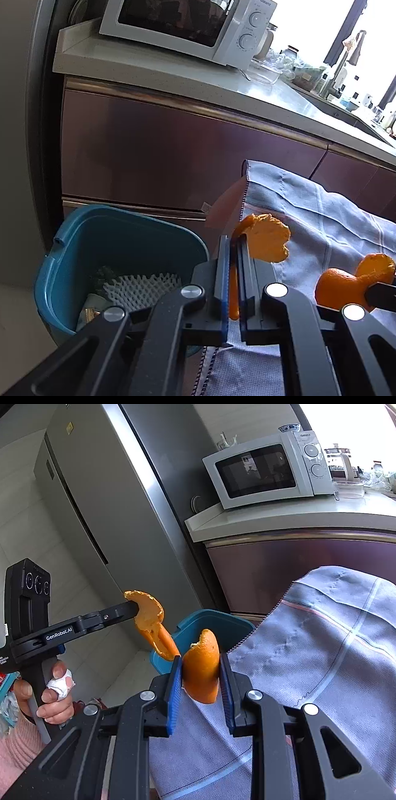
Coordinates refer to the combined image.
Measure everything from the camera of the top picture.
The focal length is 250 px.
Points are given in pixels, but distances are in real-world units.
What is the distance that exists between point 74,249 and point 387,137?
1508mm

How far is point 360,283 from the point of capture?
0.463 ft

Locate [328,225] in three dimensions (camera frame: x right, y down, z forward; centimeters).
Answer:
(20.9, 4.7, 36.6)

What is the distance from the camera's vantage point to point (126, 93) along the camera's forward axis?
0.454 m

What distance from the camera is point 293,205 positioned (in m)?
0.377

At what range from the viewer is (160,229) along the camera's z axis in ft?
1.138

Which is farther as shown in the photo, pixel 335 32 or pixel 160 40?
pixel 335 32

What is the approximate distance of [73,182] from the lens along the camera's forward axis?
58.2cm

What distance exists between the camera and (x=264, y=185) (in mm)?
382

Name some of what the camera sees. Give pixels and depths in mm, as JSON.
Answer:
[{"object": "blue bin", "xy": [87, 241], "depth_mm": 325}]

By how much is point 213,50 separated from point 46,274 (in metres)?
0.632

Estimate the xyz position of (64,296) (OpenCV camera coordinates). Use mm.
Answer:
(-166, 121, 257)

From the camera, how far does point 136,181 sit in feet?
2.002

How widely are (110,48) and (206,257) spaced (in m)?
0.480

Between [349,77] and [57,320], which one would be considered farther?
[349,77]

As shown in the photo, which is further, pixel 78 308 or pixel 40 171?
pixel 40 171

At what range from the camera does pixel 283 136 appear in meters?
0.596

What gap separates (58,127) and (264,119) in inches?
19.26
